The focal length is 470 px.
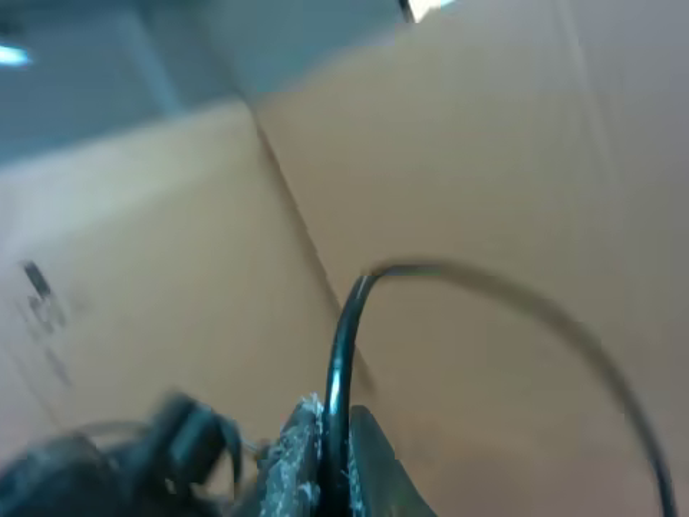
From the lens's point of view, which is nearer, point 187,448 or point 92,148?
point 187,448

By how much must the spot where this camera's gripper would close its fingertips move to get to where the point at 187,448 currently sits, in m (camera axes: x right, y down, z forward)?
(-0.130, 0.123, 0.290)

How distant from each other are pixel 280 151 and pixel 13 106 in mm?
2923

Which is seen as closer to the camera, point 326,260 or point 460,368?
point 460,368

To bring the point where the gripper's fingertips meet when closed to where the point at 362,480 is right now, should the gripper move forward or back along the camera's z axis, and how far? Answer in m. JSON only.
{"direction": "back", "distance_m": 0.031}

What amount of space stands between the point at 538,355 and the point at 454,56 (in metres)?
0.483

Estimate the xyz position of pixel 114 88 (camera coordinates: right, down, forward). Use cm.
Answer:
(-158.1, -116.9, 317.5)

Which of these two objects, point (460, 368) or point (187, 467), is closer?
point (187, 467)

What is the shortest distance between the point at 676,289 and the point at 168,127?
0.943 m

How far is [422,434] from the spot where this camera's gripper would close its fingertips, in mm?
964

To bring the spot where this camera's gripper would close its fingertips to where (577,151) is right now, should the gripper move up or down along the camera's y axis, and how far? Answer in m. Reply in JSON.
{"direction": "up", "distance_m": 0.165}

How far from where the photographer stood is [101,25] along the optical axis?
3.129m

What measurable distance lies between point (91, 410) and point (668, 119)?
1003 mm

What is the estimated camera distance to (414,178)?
2.544 ft

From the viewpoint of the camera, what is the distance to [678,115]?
476mm

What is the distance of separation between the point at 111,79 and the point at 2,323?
2.900 meters

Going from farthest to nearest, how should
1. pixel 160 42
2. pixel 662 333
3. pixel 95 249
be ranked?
pixel 160 42 > pixel 95 249 > pixel 662 333

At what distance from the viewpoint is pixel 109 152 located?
0.920 m

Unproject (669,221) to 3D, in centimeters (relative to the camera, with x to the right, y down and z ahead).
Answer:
(37.4, -4.2, 53.0)

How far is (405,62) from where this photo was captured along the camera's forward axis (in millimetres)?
680

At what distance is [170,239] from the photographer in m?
0.980

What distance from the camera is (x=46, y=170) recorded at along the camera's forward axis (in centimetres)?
85.3

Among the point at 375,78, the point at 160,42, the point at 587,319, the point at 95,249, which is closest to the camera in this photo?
the point at 587,319

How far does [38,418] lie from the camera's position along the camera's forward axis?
823 millimetres

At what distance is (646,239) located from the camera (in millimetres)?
557

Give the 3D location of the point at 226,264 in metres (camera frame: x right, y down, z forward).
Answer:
(-0.266, 0.014, 1.051)

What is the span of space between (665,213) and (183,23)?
3.575 m
